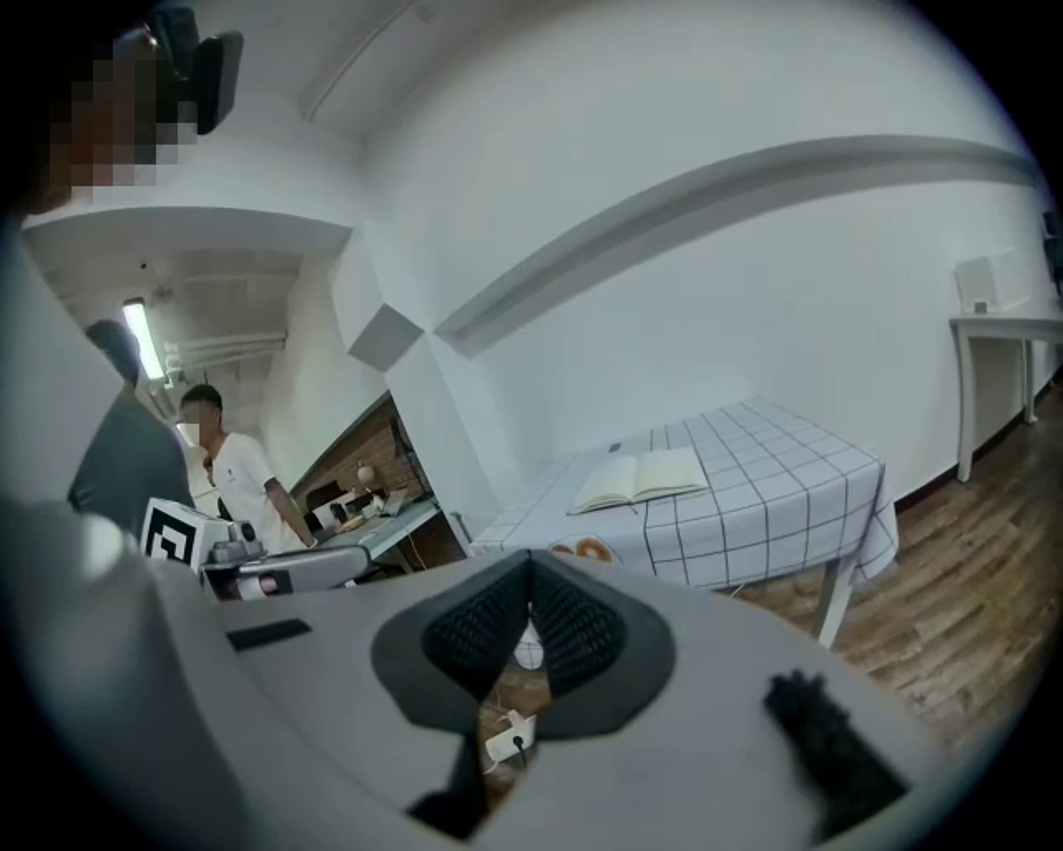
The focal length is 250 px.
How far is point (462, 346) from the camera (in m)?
1.116
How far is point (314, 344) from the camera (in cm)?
160.7
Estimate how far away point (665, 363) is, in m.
0.804
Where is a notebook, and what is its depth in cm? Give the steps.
Position in the image: (625, 479)
Edges: (582, 488), (700, 465)
Span in pixels = √((700 − 582)² + (488 − 465)²) = 120 px
True span ≈ 26.9 cm
Distance = focal length × true span ÷ span in pixels = 250 × 26.9 ÷ 120 = 56.0 cm
